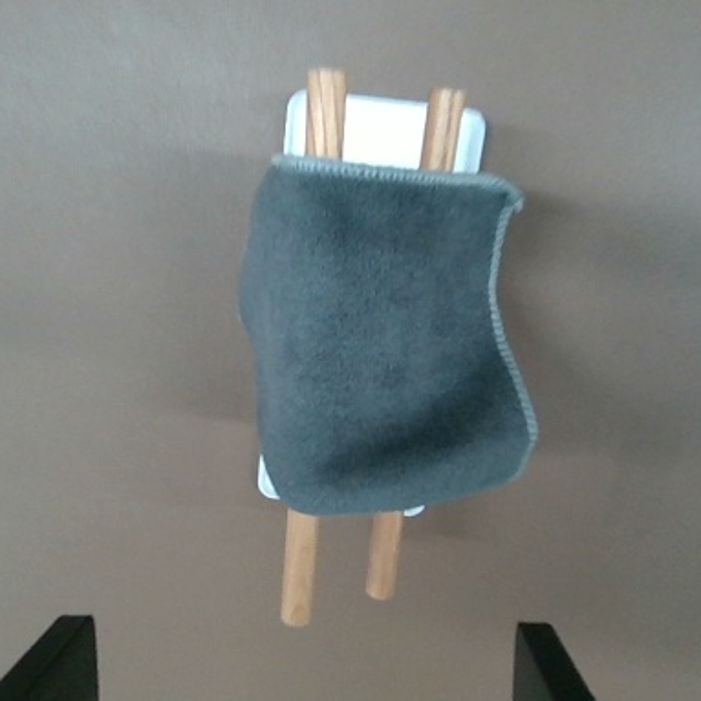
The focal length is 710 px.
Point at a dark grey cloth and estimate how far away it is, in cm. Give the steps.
Pixel: (392, 399)
Edges: (374, 166), (397, 510)
Size in pixels = sqrt((397 - 374)^2 + (510 - 166)^2) = 345 px
Actual size ≈ 14.5 cm
Depth = focal length * actual size / size in pixels = 710 * 14.5 / 345 = 29.8 cm
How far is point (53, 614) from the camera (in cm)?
49.6
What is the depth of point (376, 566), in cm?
35.9
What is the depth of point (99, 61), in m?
0.39
